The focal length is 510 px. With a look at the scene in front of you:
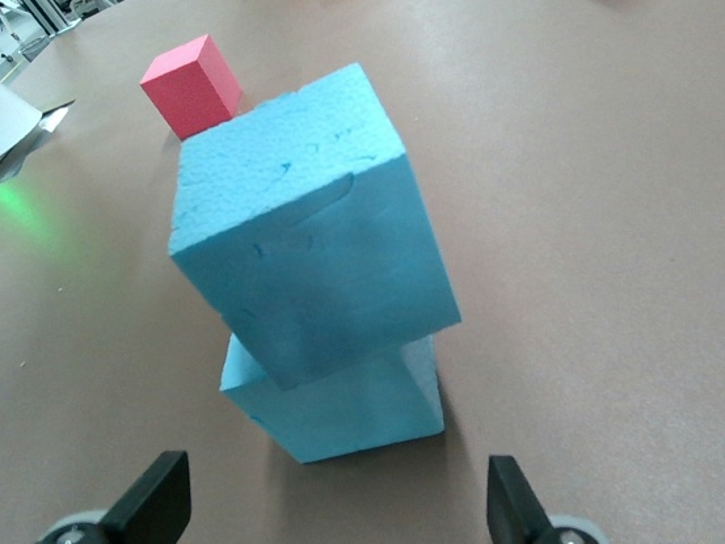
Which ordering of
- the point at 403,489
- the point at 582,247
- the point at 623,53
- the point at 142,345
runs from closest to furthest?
the point at 403,489
the point at 582,247
the point at 142,345
the point at 623,53

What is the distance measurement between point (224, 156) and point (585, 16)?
343mm

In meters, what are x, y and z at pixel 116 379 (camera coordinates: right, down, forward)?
(-0.139, 0.061, 0.287)

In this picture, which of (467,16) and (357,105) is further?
(467,16)

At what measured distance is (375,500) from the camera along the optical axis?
185mm

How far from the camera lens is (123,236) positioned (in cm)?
40.0

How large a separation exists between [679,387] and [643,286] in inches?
1.85

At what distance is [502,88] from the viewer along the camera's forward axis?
1.128ft

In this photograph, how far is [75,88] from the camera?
77.5 cm

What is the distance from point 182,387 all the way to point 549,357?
0.181 metres

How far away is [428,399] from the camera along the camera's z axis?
0.574 ft

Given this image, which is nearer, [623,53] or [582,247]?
[582,247]

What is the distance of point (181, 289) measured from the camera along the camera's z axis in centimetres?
32.3

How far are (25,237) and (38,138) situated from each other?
0.272 m

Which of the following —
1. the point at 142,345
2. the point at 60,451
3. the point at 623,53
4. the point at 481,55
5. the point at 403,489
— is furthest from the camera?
the point at 481,55

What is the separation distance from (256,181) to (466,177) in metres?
0.194

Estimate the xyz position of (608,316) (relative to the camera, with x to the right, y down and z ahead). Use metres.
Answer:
(0.099, 0.018, 0.200)

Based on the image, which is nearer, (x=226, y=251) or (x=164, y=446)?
(x=226, y=251)

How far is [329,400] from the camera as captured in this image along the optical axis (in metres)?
0.173

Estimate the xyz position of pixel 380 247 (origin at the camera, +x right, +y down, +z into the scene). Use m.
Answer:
(0.005, -0.006, 0.124)

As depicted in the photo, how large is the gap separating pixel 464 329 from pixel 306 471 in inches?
3.52

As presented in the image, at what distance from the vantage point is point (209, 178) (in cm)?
13.2

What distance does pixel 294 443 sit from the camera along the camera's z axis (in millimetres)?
192
